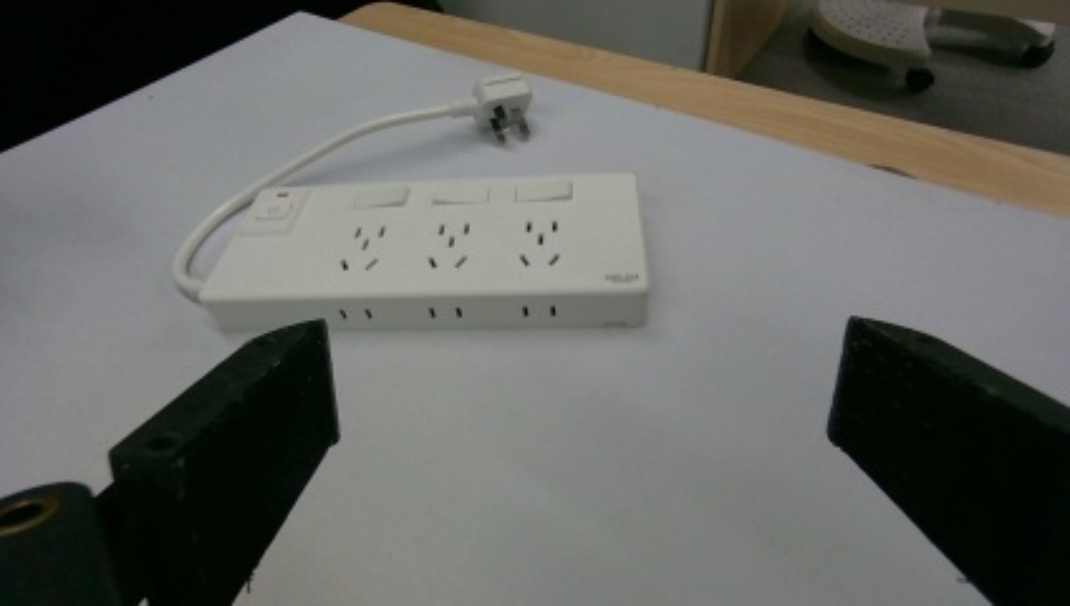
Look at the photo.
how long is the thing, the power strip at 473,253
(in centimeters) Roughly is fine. 21 cm
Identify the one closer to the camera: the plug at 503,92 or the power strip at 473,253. the power strip
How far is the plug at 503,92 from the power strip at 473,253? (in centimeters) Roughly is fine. 14 cm
